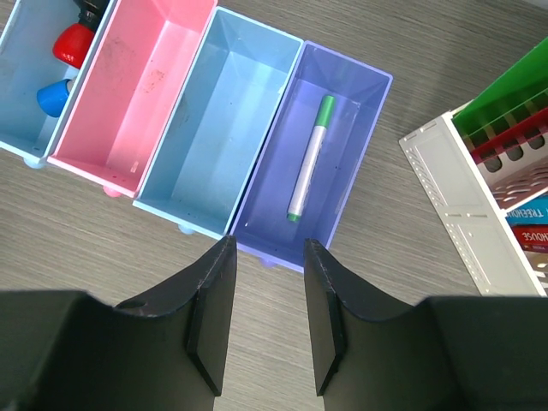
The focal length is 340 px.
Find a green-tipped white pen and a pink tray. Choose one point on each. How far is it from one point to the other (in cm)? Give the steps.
Green-tipped white pen: at (324, 116), depth ≈ 31.2 cm
Pink tray: at (143, 59), depth ≈ 31.9 cm
Difference across the image ≈ 18.1 cm
Depth difference = 31.9 - 31.2 = 0.7 cm
Straight-line distance = sqrt(difference across the image^2 + depth difference^2) = sqrt(18.1^2 + 0.7^2) = 18.1 cm
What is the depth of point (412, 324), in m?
0.042
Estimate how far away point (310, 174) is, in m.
0.314
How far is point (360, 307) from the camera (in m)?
0.073
